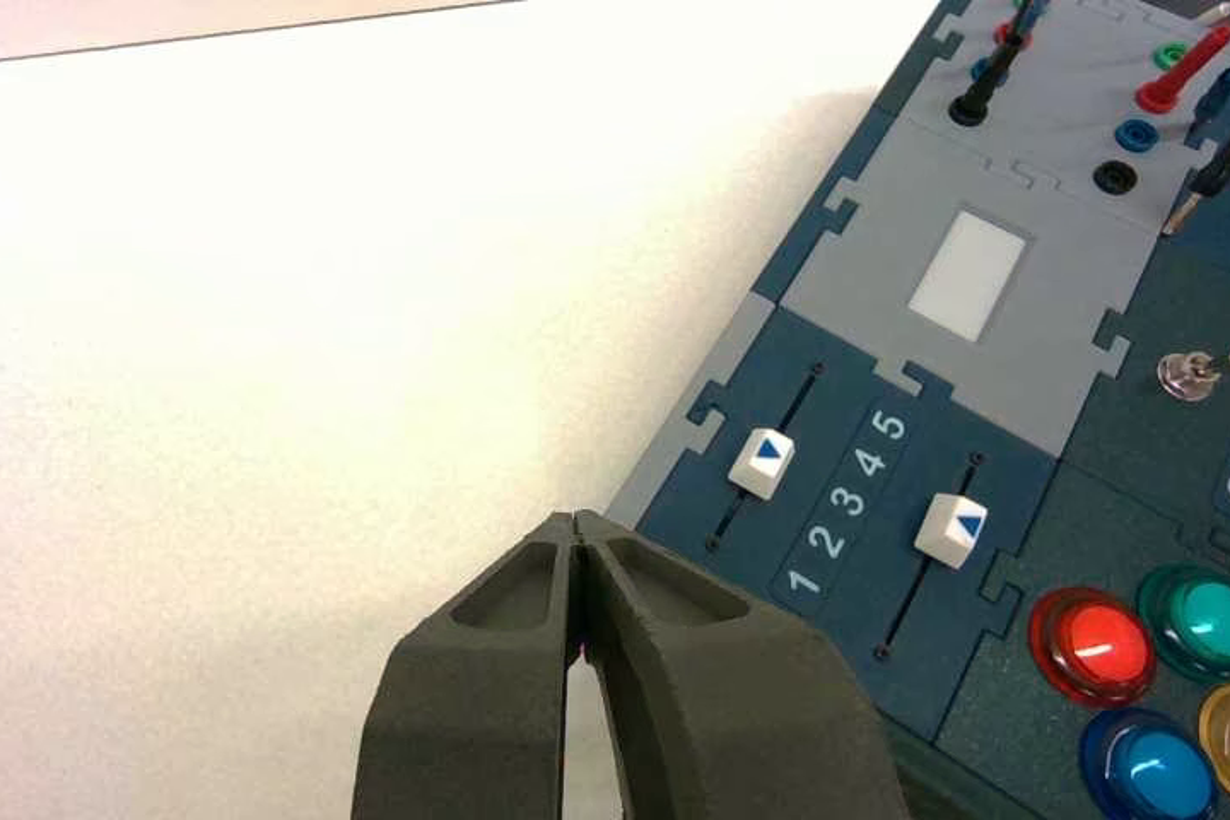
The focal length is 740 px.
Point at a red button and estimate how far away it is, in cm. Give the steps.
Pixel: (1089, 636)
Opposite edges: (1091, 590), (1091, 704)
Size in pixels = 704 − 590 = 114 px
Real size ≈ 3.1 cm
Distance = focal length × real size ÷ size in pixels = 740 × 3.1 ÷ 114 = 20.1 cm
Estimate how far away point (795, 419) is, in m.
0.233
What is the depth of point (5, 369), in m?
0.339
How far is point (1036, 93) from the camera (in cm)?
28.0
